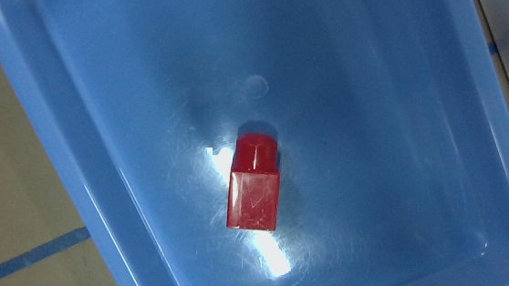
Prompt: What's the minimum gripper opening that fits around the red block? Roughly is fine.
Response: about 1in

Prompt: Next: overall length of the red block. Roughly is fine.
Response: about 2in

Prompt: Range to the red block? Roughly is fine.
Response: about 10in

